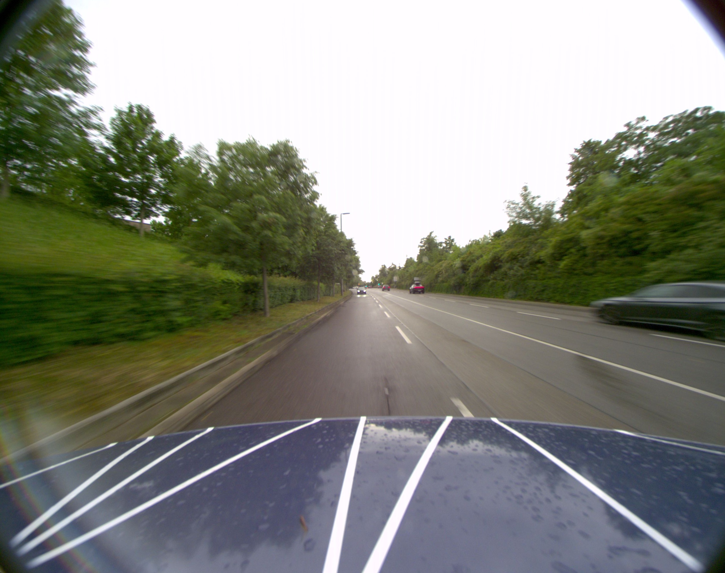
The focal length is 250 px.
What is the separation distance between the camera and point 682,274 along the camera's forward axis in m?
9.37

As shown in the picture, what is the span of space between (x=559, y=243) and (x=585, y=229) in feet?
6.53

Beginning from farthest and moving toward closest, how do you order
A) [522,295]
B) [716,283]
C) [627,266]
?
[522,295], [627,266], [716,283]

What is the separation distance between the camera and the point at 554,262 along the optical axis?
16357 mm

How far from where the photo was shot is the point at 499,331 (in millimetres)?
8763

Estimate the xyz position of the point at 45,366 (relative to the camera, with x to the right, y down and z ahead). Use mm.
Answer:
(-4317, 1042, 3447)

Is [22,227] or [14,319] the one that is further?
[22,227]

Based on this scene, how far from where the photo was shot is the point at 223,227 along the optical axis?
6661mm

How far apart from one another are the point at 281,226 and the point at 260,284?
13.8 ft

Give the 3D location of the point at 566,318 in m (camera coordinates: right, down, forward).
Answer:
(8.84, 1.27, 11.10)

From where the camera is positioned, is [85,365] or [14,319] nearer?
[14,319]

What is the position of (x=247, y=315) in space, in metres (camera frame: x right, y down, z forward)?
(-4.29, 0.95, 9.38)

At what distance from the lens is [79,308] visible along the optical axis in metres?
3.76

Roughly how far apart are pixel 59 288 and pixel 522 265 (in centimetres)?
2308

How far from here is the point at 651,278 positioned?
34.7 ft

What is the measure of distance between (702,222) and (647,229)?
1716 mm

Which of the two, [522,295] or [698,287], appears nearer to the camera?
[698,287]

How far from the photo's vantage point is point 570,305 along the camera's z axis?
1423 cm

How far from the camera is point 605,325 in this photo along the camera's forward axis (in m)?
9.07

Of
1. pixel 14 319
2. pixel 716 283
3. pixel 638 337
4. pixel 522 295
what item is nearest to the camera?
pixel 14 319

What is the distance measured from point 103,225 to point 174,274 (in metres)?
15.9

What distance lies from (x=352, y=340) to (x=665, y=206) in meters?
14.9

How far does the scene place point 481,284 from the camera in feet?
84.3
